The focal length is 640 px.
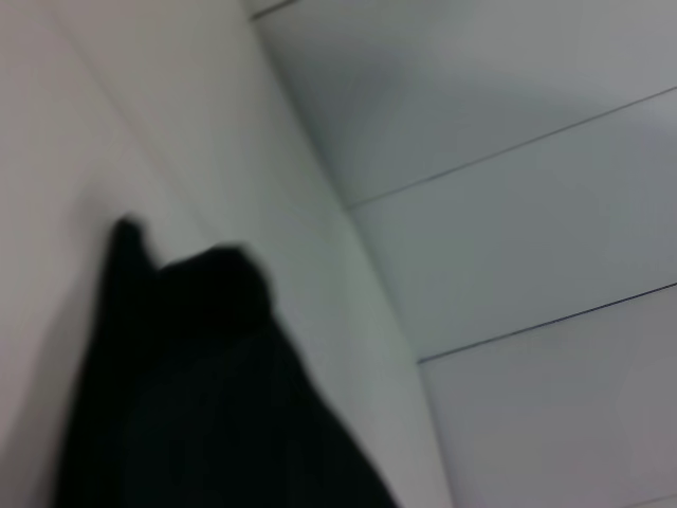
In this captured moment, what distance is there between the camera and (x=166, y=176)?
411mm

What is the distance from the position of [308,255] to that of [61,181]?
1.527ft

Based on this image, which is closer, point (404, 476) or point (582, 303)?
point (404, 476)

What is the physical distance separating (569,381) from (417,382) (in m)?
0.263

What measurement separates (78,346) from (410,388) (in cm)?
90.2

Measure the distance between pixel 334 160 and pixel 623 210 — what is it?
0.489 metres

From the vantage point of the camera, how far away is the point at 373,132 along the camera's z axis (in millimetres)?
1003

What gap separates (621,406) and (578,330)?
166mm

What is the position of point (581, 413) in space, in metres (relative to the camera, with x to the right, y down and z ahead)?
(0.409, 0.255, 1.065)

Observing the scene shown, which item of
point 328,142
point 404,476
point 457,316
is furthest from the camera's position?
point 457,316

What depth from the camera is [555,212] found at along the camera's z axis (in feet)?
3.552

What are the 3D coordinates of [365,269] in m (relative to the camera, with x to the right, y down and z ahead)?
(0.060, 0.021, 1.132)

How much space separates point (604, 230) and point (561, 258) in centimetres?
8.4

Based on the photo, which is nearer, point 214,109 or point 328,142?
point 214,109

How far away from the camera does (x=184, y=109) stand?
50.4 centimetres

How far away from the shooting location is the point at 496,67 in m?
0.951

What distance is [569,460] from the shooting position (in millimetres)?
1021

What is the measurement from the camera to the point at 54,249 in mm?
261

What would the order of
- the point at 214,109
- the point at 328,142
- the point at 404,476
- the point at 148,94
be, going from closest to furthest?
the point at 148,94, the point at 214,109, the point at 404,476, the point at 328,142

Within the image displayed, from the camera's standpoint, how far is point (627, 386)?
106.5 cm

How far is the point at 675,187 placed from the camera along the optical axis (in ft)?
3.483

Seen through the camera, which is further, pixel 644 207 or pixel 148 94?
pixel 644 207

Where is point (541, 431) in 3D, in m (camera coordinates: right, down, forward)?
(0.346, 0.287, 1.071)
